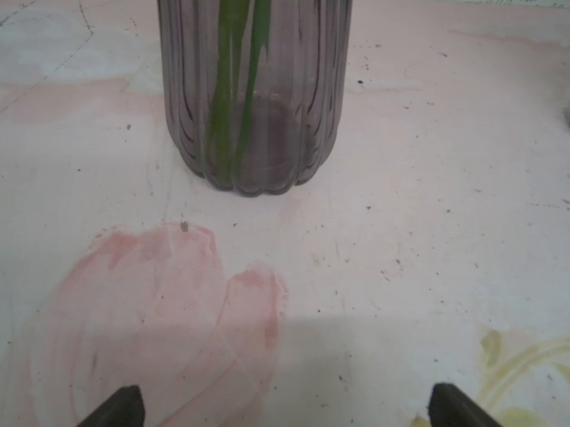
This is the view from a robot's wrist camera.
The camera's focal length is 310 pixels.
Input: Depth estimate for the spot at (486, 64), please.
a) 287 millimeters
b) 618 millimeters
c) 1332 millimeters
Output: a
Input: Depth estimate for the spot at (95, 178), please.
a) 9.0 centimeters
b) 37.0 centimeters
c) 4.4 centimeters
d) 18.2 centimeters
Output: d
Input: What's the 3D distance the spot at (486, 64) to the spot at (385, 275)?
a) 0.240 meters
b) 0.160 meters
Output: a
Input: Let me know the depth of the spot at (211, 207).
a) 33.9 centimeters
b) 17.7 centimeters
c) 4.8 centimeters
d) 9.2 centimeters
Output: b
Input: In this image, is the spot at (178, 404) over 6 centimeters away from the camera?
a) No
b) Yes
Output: b
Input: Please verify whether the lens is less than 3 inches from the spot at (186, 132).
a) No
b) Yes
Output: a
